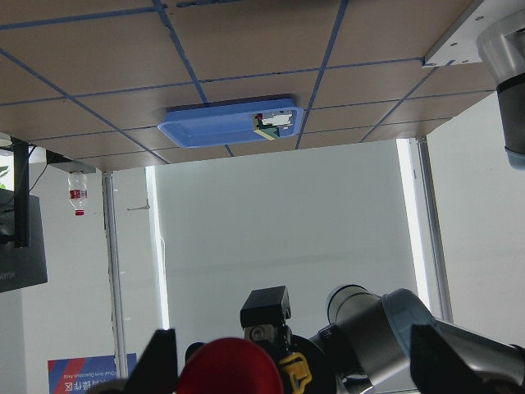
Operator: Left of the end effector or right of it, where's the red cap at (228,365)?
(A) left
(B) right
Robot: A
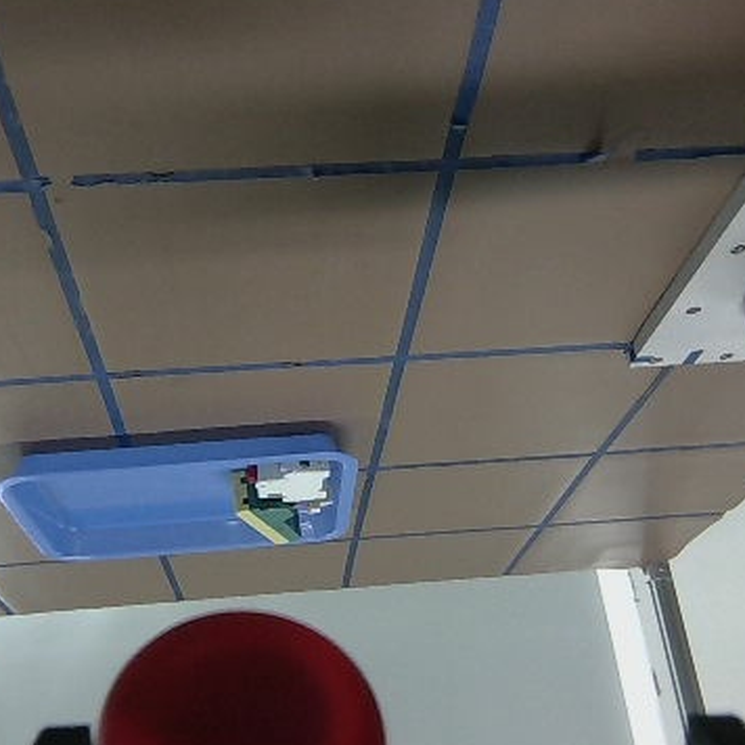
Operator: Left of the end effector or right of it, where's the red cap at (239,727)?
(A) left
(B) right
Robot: A
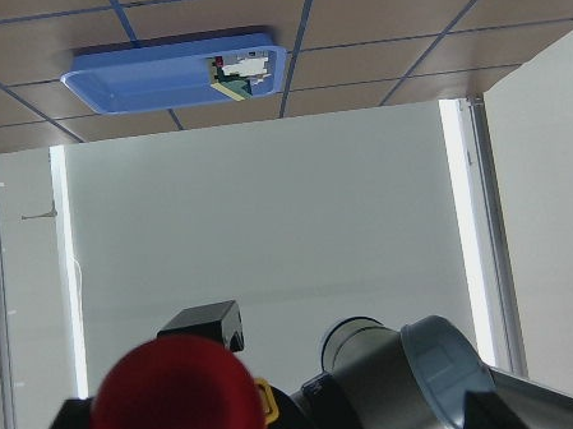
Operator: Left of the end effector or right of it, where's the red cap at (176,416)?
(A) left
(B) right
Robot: A
